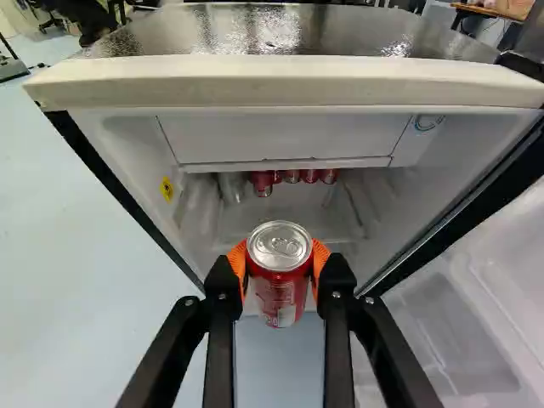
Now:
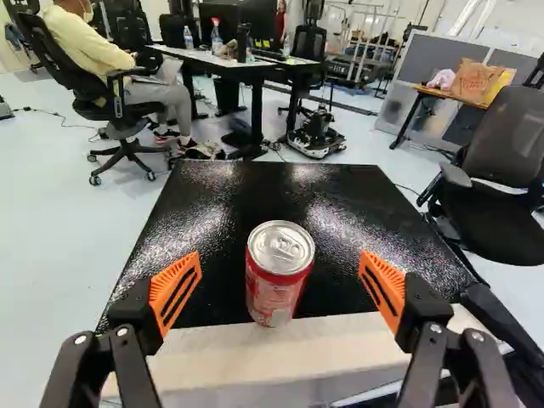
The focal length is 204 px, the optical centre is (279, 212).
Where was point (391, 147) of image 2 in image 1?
hidden
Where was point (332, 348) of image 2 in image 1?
[332, 68]
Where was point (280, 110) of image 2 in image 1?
hidden
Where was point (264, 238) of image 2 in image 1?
moved
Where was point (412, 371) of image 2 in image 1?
on the gripper
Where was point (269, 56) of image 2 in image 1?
out of view
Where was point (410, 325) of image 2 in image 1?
on the gripper
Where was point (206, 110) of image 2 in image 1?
hidden
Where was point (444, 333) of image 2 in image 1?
on the gripper
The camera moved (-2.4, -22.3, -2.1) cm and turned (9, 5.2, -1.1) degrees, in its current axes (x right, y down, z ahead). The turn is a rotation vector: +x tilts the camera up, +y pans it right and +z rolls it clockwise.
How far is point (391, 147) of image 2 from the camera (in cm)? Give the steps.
In image 1: hidden, so can't triangulate
Depth ≈ 268.5 cm
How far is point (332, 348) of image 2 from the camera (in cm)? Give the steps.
In image 1: (332, 68)
Lens distortion: small
Without the rotation = (332, 68) rotated by (-9, -5.2, 1.1) degrees = (311, 114)
Parallax in y = 114 − 348 = -234 px
Pixels from centre = 114 − 212 = -98 px
Depth = (focal length × move down − pixels from centre × move ahead) / parallax = (204 × (-22.3) − (-98) × (-2.1)) / (-234) = (-4549.2 − 205.8) / (-234) = -4755 / (-234) = 20.3 cm
